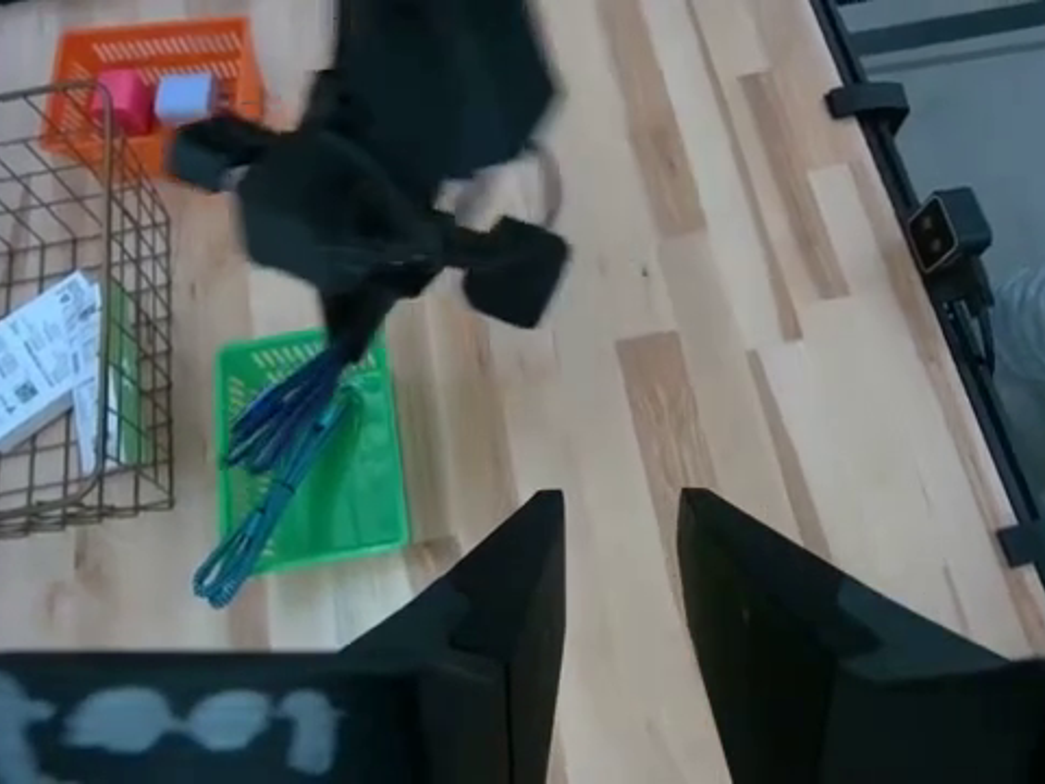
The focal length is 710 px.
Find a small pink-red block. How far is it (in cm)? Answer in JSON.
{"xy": [131, 90], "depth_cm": 56.2}
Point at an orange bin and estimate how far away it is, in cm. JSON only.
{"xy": [199, 44], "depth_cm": 56.4}
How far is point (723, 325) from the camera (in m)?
0.515
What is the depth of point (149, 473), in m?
0.493
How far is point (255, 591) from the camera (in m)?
0.466
